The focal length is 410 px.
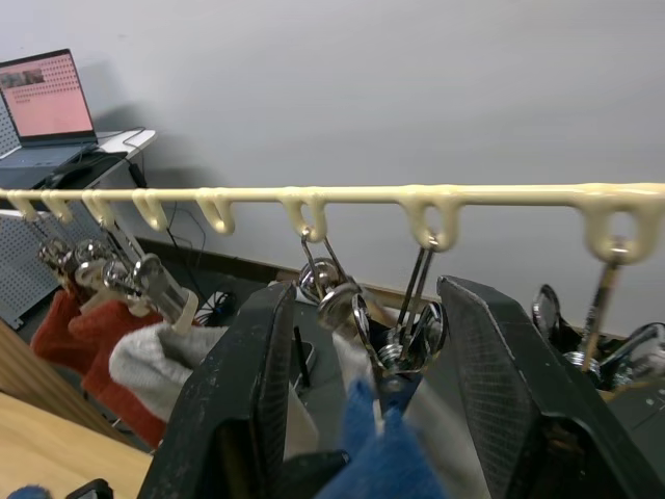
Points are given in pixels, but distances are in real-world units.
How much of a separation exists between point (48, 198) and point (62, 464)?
0.285 m

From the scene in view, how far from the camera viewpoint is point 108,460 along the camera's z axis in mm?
344

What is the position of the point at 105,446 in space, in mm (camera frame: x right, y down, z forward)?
(-206, 179, 355)

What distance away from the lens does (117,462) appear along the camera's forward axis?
1.115ft

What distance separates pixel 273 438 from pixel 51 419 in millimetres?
447

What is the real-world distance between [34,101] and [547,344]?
1.403 meters

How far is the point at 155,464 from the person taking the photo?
5.7 cm

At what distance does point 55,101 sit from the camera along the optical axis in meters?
1.071

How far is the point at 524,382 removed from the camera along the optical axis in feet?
0.205

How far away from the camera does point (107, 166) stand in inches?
37.90

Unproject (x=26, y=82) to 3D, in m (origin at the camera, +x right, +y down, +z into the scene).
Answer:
(-0.838, -0.444, 1.074)

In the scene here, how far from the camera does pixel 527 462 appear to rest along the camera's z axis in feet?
0.207

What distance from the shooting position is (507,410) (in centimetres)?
6.7

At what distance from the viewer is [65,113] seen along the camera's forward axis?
1078mm

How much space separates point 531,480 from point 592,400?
0.016m

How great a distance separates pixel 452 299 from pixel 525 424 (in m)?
0.038

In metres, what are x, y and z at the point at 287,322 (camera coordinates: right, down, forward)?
(-0.010, 0.016, 0.087)
